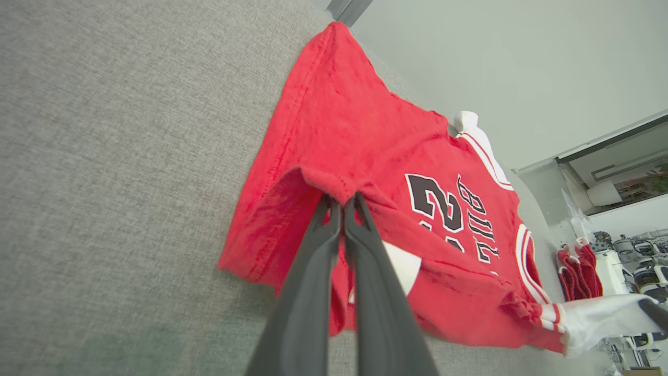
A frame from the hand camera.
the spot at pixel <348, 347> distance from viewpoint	0.15 meters
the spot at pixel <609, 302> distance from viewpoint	0.24 meters
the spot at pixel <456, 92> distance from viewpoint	0.76 meters
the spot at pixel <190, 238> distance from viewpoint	0.12 meters
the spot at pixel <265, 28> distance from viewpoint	0.21 meters
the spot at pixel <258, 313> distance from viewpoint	0.13 meters
